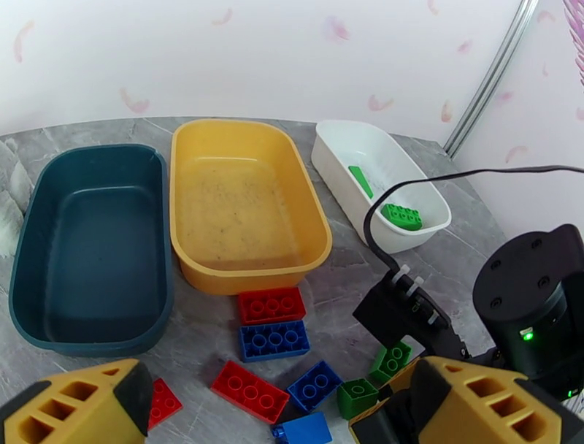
depth to the surface at x=344, y=191: 16.6 inches
the surface at x=309, y=373 distance to camera: 10.5 inches
viewer distance to the surface at x=63, y=123: 16.4 inches
the surface at x=469, y=118 distance from viewpoint: 26.2 inches
the surface at x=371, y=348 distance to camera: 12.5 inches
